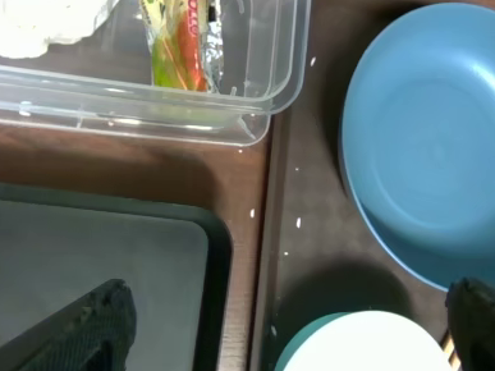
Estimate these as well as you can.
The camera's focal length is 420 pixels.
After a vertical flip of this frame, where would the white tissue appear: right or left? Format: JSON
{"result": "left"}
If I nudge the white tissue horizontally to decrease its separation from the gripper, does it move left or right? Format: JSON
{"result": "right"}
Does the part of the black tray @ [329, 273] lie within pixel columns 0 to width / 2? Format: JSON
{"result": "no"}
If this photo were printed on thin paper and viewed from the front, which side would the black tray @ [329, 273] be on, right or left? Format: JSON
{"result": "right"}
